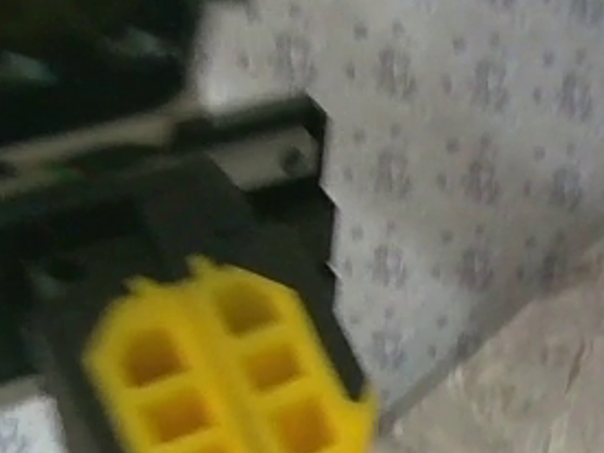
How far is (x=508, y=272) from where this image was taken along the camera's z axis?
0.82 metres

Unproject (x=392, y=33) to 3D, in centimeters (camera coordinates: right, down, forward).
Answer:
(7.8, -16.0, 73.4)

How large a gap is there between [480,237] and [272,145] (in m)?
0.64

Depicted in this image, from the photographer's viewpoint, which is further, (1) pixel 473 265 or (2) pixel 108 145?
(1) pixel 473 265

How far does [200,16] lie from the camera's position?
0.463 feet

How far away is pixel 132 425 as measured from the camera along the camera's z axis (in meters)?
0.15

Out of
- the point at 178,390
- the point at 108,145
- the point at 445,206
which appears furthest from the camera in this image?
the point at 445,206

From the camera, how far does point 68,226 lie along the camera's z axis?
0.17 meters

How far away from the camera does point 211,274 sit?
0.537 ft

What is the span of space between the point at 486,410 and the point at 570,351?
0.287 feet

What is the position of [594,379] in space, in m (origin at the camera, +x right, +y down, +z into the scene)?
(0.227, 0.118, 0.634)

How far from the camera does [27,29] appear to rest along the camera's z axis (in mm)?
129

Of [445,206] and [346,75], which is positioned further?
[445,206]

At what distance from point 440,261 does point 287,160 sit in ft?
2.04

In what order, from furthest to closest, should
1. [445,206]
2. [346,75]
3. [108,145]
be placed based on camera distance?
[445,206], [346,75], [108,145]

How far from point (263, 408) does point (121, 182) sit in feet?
0.17

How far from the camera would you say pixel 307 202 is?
0.21 metres

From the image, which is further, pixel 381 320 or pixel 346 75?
pixel 381 320

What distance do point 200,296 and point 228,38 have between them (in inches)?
22.71

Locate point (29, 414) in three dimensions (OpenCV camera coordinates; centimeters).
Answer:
(-23.5, 16.7, 78.3)

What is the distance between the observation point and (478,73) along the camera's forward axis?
2.479 feet

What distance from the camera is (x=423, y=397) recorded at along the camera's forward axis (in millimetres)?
841

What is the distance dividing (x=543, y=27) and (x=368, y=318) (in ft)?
1.01
